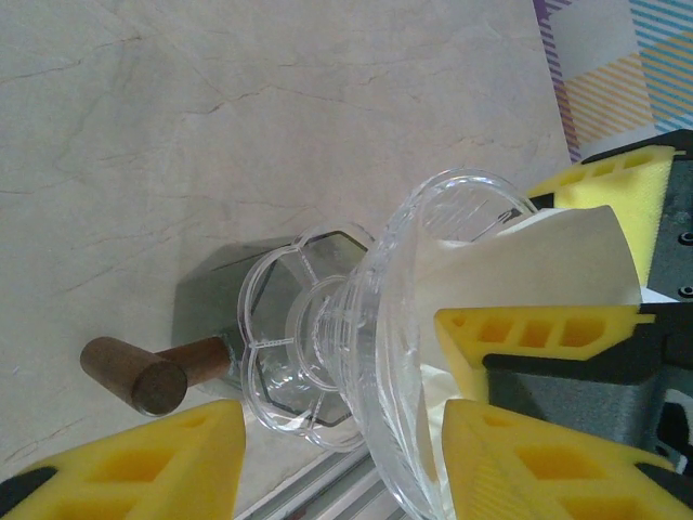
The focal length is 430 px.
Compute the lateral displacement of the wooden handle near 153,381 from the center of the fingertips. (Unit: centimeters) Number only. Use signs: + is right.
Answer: -6.4
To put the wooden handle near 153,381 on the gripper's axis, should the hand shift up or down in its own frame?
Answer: down
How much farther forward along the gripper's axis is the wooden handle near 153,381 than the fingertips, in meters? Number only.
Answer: 0.042
